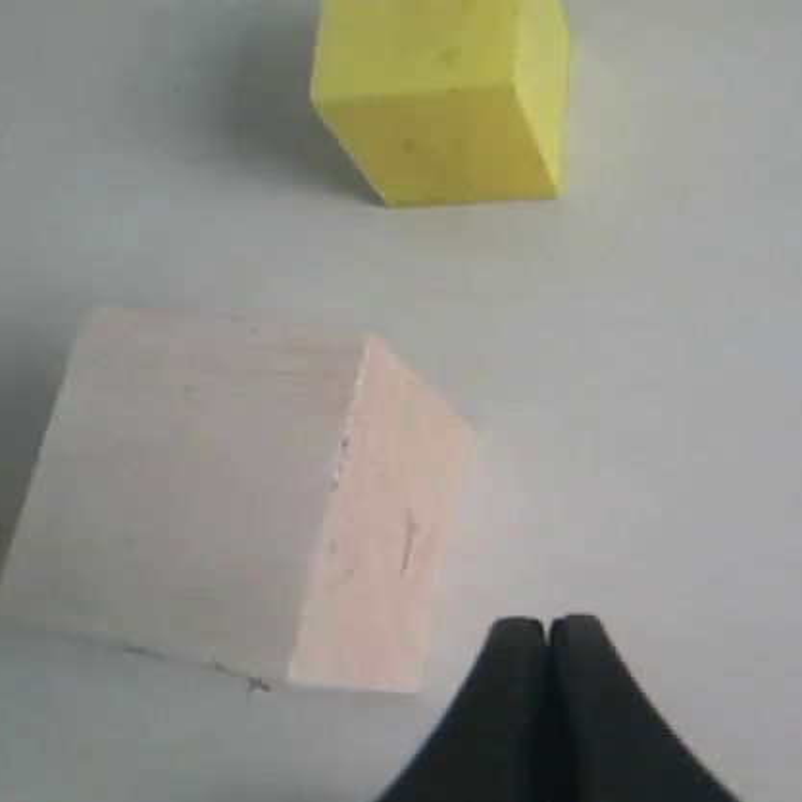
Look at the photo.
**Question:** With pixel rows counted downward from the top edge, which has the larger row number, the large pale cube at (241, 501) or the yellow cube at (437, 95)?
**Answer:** the large pale cube

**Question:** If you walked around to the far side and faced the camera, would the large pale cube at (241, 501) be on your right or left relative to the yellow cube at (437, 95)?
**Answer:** right

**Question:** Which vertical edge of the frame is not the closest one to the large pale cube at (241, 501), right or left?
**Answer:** right

